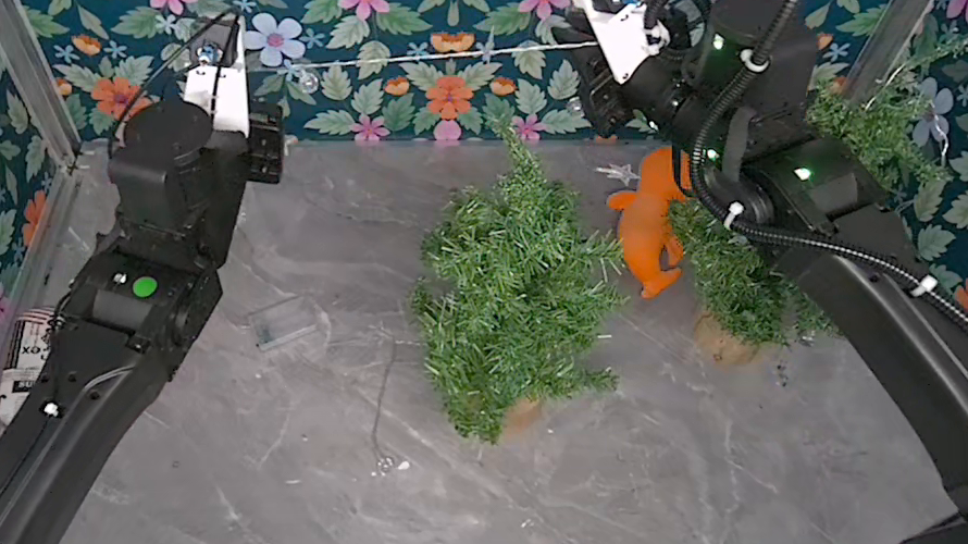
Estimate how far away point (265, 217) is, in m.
1.14
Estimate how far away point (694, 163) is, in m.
0.56
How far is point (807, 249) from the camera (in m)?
0.48
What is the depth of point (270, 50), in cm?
113.0
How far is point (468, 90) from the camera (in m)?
1.19
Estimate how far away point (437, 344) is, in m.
0.74
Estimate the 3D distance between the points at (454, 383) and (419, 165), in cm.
51.6
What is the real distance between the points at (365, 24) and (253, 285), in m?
0.39
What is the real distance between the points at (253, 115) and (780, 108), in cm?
38.0
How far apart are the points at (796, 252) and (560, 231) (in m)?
0.21
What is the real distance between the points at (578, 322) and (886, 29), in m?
0.68
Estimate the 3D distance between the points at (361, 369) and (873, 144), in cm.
60.6
